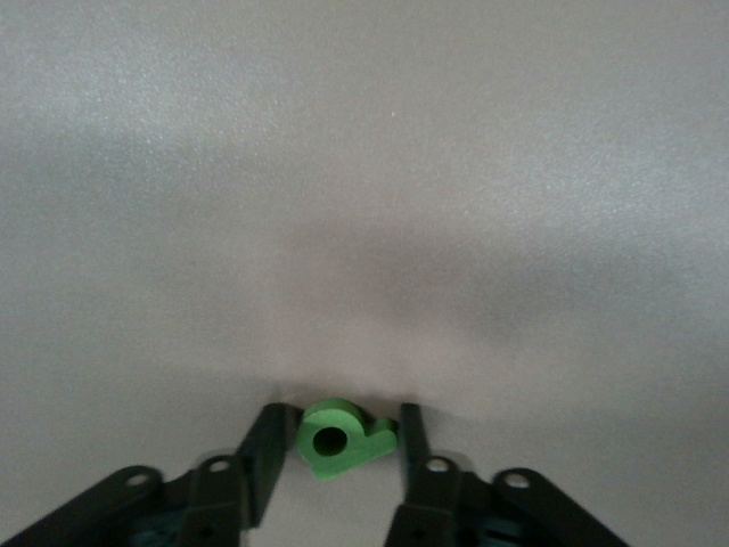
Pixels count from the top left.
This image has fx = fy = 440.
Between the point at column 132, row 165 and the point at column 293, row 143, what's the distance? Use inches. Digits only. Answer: 2.0
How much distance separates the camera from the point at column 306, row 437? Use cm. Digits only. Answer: 14.9
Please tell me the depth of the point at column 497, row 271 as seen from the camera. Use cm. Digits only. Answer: 14.4
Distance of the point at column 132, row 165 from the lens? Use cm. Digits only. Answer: 13.9
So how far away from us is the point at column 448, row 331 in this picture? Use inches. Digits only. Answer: 5.8
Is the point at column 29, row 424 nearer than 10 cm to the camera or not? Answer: No
